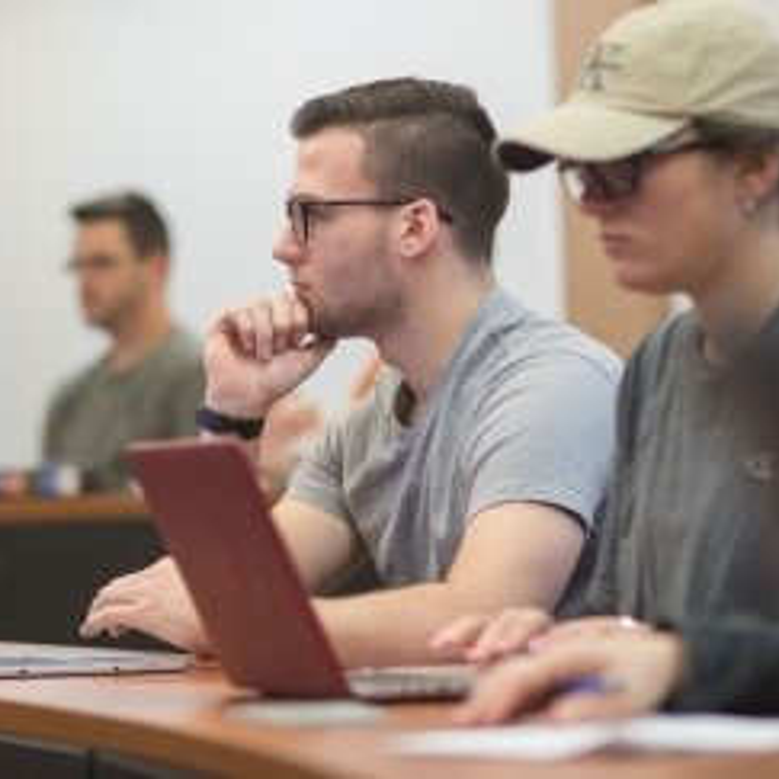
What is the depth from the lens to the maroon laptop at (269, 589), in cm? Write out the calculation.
Edges: (132, 445), (395, 700)
Actual size across the line of sight ≈ 27.8 cm
Size in the image = sqrt((395 - 132)^2 + (700 - 445)^2) = 366 px
Focal length ≈ 2870 px
Distance = focal length * actual size / size in the image = 2870 * 27.8 / 366 = 218.0 cm
